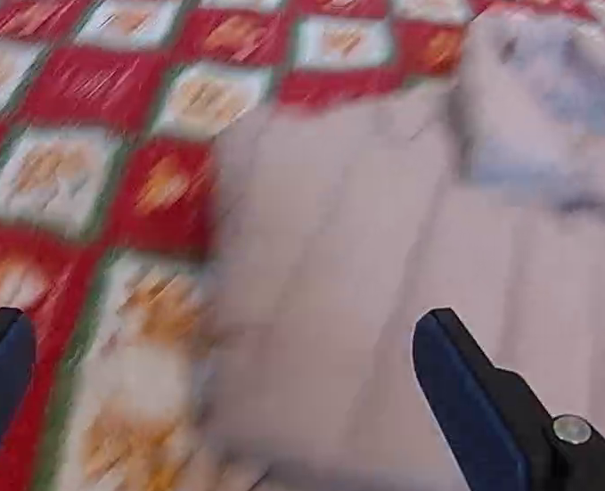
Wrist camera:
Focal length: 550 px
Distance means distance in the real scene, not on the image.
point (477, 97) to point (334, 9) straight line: 9in.
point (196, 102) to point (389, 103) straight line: 5in.
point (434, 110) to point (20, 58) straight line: 13in.
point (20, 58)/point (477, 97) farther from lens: Point (20, 58).
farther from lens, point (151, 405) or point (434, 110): Point (434, 110).
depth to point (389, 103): 14in.
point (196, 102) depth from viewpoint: 15in.
